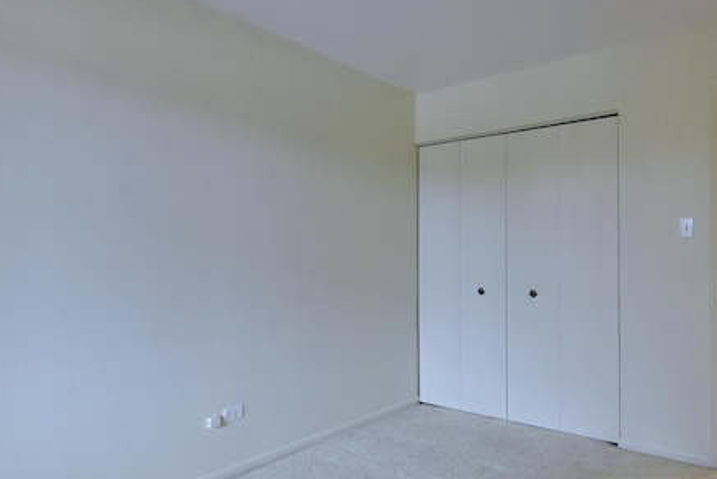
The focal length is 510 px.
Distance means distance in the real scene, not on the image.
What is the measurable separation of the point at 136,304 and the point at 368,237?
5.33ft

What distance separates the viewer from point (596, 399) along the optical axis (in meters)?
3.08

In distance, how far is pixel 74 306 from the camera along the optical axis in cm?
225

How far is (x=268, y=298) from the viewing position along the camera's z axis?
9.77 ft

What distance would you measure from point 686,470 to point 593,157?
186 cm

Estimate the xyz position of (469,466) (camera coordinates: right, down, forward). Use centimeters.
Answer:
(62, 125, 276)

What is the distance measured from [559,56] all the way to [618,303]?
1593 millimetres

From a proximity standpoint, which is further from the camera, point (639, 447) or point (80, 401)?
point (639, 447)

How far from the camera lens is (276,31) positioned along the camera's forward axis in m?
3.01

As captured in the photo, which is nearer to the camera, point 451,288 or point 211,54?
point 211,54

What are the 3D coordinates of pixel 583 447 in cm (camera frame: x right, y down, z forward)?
(137, 126, 297)

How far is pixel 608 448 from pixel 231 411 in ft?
7.22

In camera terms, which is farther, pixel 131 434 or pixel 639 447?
pixel 639 447

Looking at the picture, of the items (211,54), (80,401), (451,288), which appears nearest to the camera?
(80,401)

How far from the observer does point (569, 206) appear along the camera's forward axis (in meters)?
3.23

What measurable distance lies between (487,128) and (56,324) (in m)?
2.82

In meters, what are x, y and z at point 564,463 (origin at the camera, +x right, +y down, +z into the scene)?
(1.15, 1.25, 2.75)

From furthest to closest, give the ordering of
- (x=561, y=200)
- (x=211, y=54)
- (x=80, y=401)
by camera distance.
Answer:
(x=561, y=200)
(x=211, y=54)
(x=80, y=401)

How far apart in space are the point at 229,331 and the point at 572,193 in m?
2.24

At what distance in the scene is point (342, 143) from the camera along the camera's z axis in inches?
136

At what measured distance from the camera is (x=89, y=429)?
228 centimetres

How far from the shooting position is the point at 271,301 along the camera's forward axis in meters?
2.99

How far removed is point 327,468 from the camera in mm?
2839
